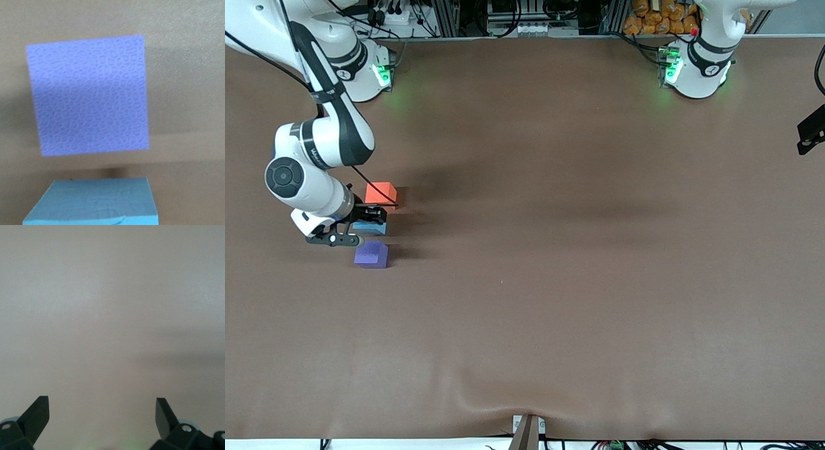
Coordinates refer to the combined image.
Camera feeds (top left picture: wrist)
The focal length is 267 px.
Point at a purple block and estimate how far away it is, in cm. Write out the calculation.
Location: (89, 96)
Edges: (84, 39), (93, 153)
Size in the image = √((93 − 84)² + (153 − 39)²) = 114 px
True size ≈ 5.7 cm
Depth = focal length × true size ÷ size in the image = 267 × 5.7 ÷ 114 = 13.4 cm
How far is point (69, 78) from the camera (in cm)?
13.3
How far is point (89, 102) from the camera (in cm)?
13.5
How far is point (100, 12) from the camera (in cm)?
18.0
